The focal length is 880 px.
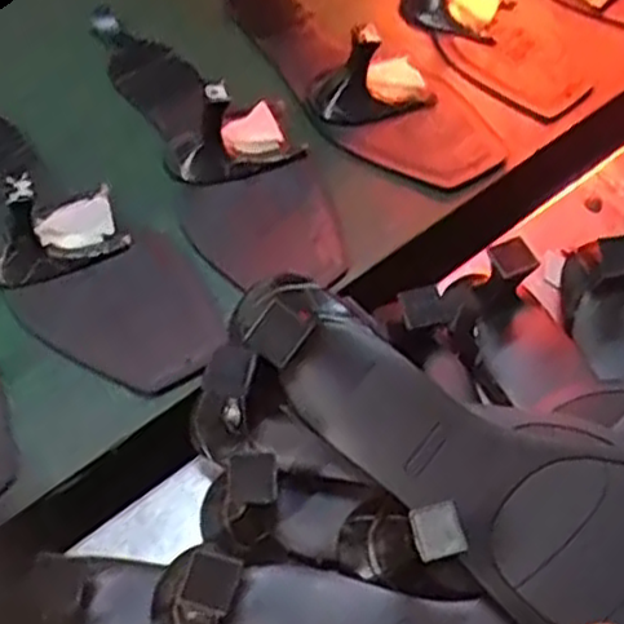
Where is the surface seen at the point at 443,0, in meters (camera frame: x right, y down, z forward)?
(0.092, -0.218, 0.610)

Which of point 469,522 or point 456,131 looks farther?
point 456,131

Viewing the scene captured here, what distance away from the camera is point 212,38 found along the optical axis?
2.002 feet

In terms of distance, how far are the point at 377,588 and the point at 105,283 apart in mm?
234

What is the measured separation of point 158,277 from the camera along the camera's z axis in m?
0.49

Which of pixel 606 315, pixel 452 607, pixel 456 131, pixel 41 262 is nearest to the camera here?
pixel 452 607

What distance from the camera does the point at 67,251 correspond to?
49.3 centimetres

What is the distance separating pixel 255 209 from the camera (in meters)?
0.52

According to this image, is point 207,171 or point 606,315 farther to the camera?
point 207,171

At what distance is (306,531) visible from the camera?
0.38m

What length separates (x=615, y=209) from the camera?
511 millimetres

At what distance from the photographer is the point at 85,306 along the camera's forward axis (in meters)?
0.49

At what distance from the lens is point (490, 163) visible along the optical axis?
21.30 inches

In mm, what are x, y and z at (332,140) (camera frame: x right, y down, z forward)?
(13, -106, 545)

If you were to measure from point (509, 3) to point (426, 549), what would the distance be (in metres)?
0.45

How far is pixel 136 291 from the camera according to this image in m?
0.49

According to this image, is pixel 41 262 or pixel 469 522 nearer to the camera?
pixel 469 522

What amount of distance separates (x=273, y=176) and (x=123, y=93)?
0.12 m

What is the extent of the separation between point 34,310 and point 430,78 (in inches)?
11.85

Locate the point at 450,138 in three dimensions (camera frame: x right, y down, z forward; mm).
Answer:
(87, -109, 548)

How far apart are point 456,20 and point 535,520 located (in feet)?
1.22

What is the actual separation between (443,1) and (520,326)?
0.28 meters

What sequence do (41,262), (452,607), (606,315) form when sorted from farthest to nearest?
(41,262) → (606,315) → (452,607)
